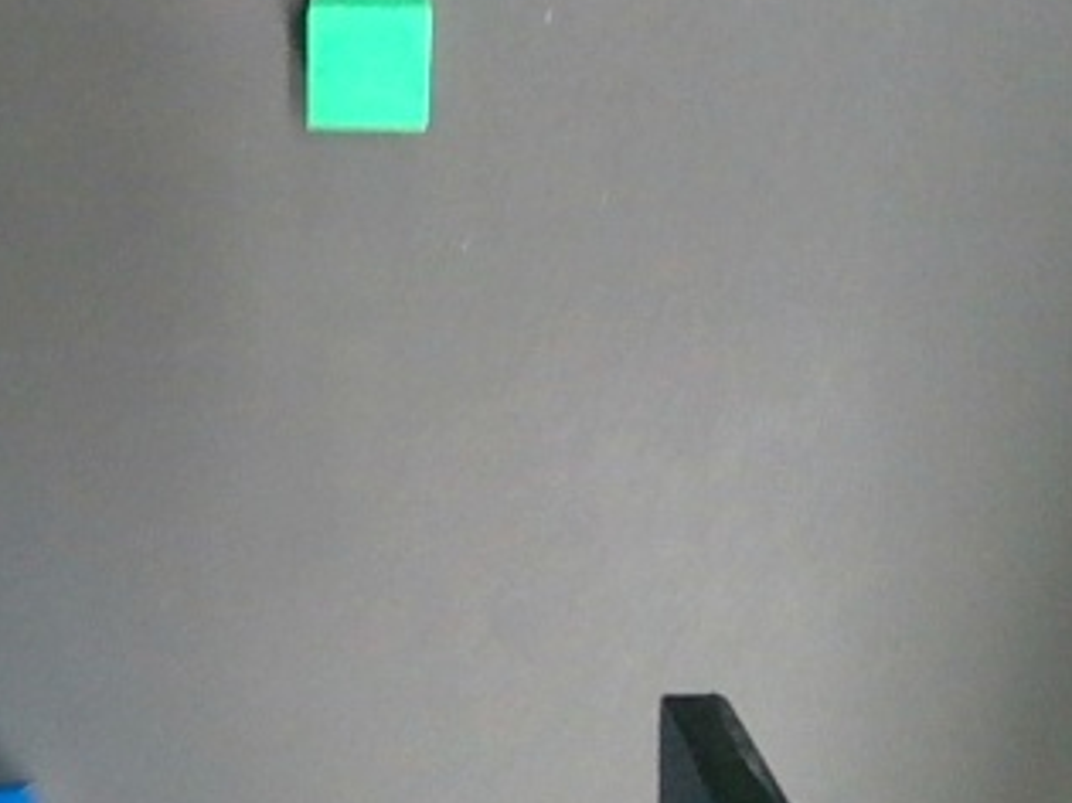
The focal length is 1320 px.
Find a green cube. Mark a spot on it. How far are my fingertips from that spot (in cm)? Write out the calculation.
Where the fingertips would meet: at (278, 785), depth ≈ 16.4 cm
Green cube: at (369, 25), depth ≈ 38.5 cm
Ahead = object depth − fingertip depth = 38.5 − 16.4 = 22.1 cm
Right of the fingertips ≈ 1.3 cm
Down from the fingertips ≈ -13.8 cm
Straight-line distance = √(ahead² + right² + down²) = √(22.1² + 1.3² + (-13.8)²) = 26.1 cm
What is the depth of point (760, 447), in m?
0.477
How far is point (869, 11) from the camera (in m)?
0.408
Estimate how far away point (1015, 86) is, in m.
0.418
